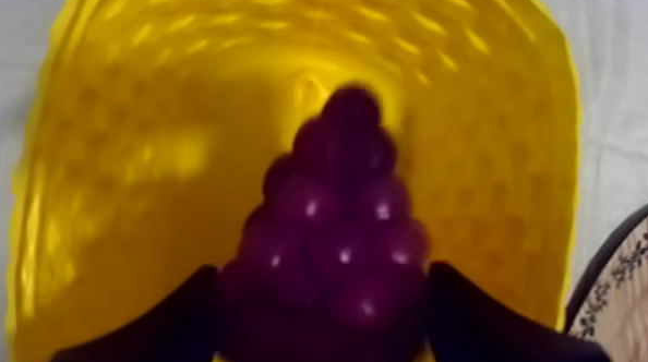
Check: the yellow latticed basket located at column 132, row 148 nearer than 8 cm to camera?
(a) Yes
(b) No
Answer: (b)
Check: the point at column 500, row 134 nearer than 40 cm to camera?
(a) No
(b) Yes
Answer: (b)
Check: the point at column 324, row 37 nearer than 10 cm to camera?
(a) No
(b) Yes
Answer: (a)
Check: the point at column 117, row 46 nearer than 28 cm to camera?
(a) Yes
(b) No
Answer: (a)
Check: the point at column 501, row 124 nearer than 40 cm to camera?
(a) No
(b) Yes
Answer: (b)
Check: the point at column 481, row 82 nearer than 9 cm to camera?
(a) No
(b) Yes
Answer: (a)
